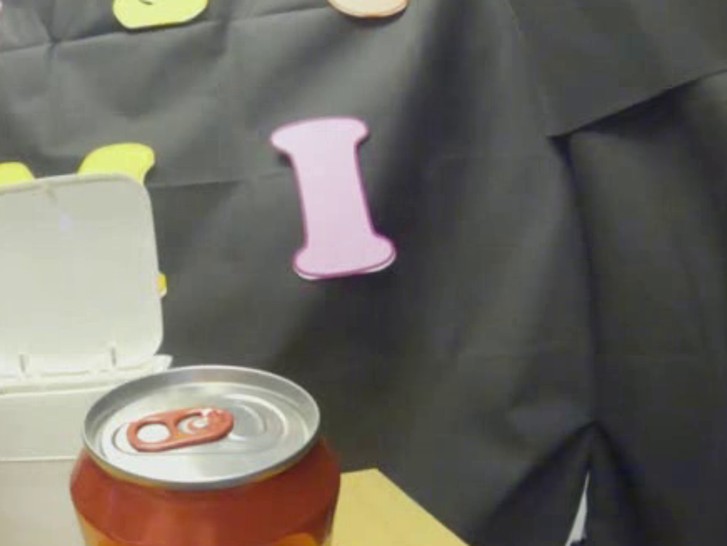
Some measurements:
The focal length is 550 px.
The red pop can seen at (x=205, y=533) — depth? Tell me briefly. Around 83 millimeters.
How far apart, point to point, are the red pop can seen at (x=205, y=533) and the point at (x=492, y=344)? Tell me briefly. Somewhere around 828 millimeters.
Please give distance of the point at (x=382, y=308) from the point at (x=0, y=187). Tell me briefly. About 599 millimeters.
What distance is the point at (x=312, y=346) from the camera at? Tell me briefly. Roughly 829 millimeters.
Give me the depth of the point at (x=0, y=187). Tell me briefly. The camera is 407 millimeters from the point at (x=0, y=187).
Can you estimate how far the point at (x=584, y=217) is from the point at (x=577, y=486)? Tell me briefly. About 542 millimeters apart.
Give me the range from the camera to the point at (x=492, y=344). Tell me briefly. Roughly 870 millimeters.
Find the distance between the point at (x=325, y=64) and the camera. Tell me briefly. 900 millimeters or so.
